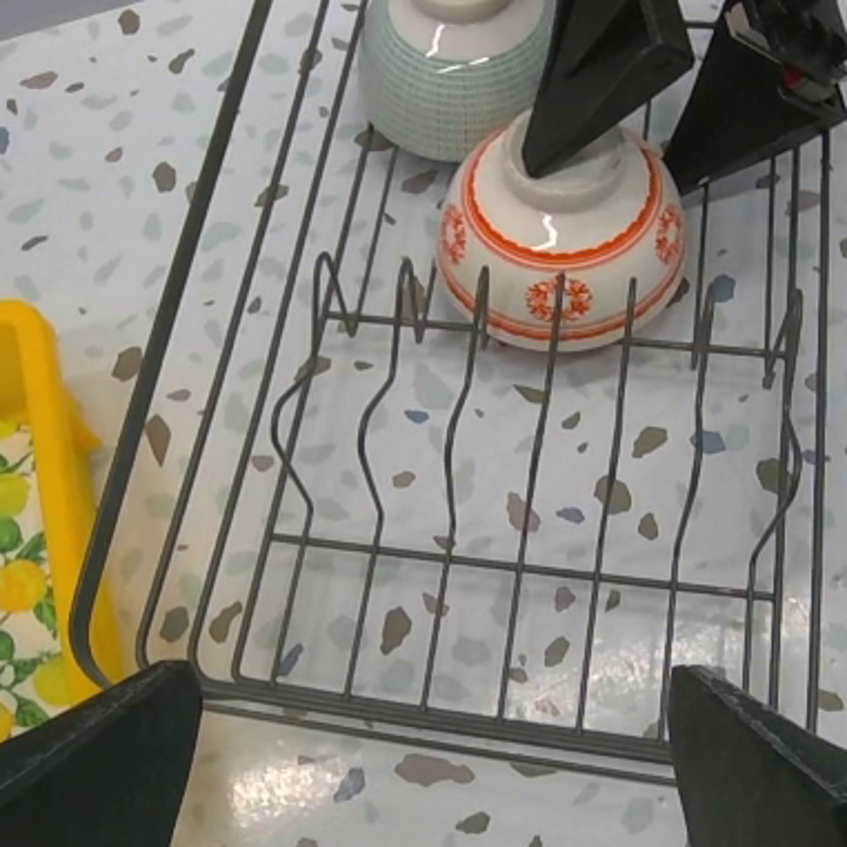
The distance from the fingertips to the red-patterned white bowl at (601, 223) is 10 inches.
